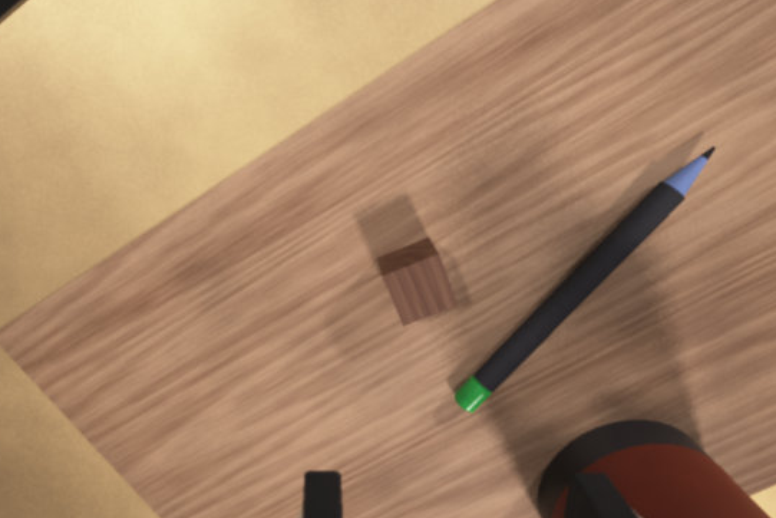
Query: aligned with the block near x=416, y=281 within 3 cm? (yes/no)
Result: Yes
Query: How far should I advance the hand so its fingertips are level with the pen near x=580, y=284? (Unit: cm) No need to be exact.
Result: 9
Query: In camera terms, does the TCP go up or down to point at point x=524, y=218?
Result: up
